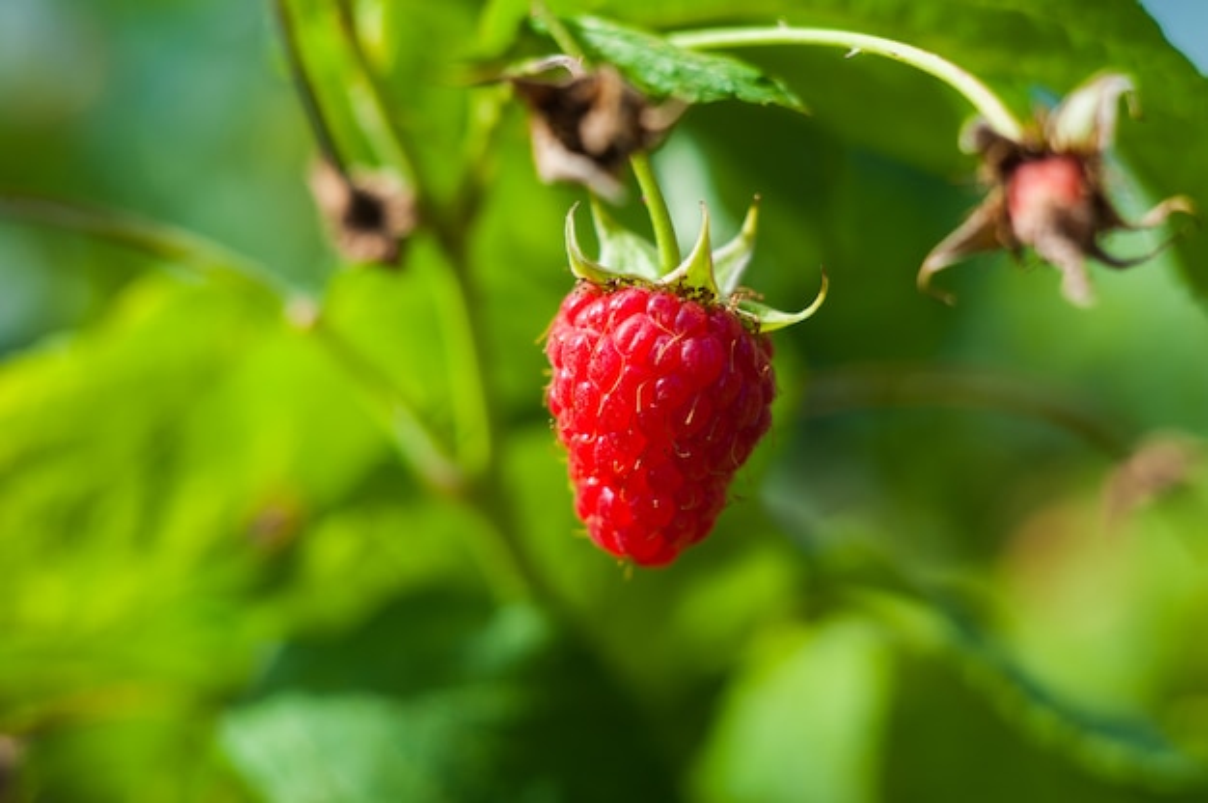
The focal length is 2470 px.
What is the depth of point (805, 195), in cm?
26.2
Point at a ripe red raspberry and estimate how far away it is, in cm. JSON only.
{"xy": [655, 412], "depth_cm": 19.4}
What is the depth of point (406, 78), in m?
0.24
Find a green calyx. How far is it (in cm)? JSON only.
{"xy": [689, 273], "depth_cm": 19.4}
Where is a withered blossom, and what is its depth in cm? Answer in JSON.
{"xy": [1050, 192], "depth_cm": 18.5}
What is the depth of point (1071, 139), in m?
0.19
